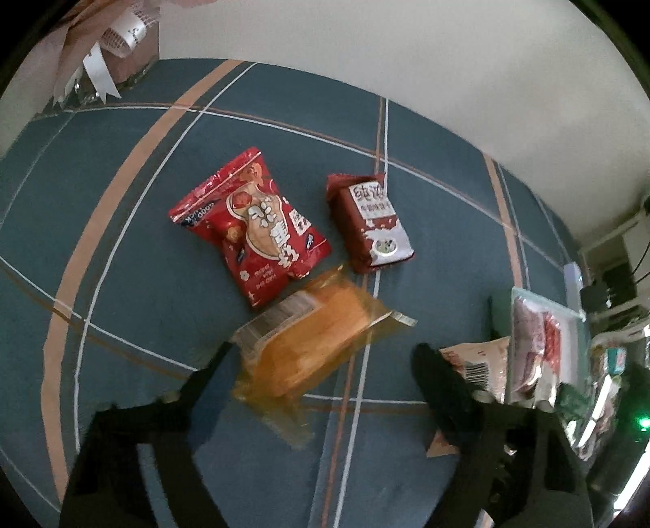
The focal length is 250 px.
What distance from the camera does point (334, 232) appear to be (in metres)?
0.187

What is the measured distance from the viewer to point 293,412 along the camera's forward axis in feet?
0.453

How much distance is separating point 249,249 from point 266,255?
0.011 m

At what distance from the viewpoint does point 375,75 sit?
262 mm

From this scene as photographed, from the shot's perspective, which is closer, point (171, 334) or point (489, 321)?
point (171, 334)

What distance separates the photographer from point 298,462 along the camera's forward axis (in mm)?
127

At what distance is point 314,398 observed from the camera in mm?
145

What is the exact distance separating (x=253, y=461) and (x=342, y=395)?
7.3cm

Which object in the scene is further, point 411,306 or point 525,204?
point 525,204

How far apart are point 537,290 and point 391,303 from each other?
0.859ft

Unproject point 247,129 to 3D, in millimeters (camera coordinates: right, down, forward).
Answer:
(-73, -142, 200)

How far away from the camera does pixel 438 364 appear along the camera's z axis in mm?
84

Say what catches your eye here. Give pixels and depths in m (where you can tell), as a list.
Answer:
- bright red crinkled snack bag [252, 223]: 0.137 m
- translucent orange plastic-wrapped snack packet [313, 349]
- dark blue checked tablecloth [134, 284]: 0.133 m
- dark red milk-printed pouch [374, 221]: 0.172 m

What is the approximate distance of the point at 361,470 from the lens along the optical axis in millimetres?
134

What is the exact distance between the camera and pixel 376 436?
0.479ft

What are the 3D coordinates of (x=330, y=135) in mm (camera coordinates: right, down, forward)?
(6, -145, 225)

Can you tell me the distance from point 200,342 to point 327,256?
10.4 cm

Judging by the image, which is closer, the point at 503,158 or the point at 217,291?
the point at 217,291
